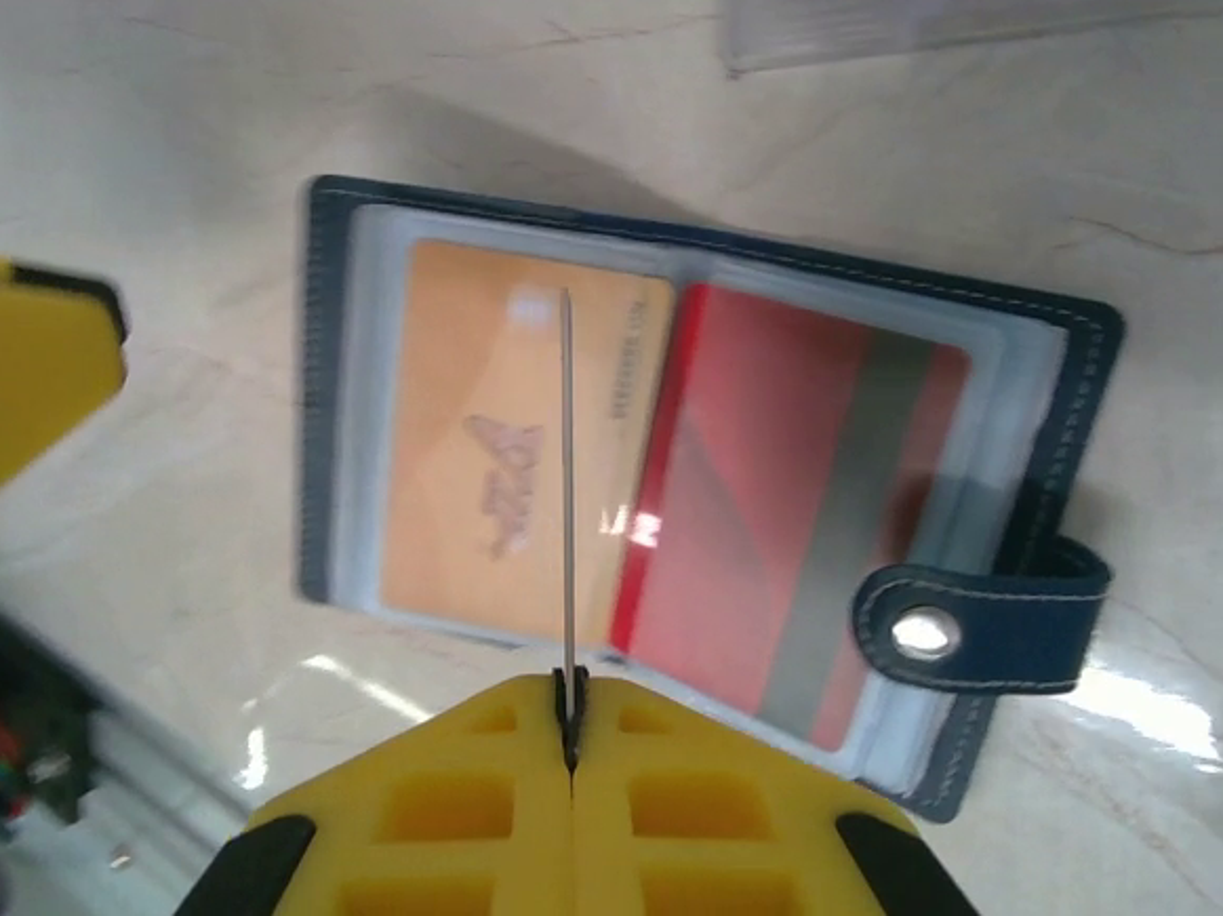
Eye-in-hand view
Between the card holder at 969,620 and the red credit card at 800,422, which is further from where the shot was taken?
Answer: the red credit card
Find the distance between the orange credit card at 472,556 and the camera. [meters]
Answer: 0.186 meters
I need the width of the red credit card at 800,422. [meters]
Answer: 0.052 meters
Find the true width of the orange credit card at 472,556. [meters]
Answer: 0.053 meters
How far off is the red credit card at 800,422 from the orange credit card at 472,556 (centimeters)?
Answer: 7.8 centimeters
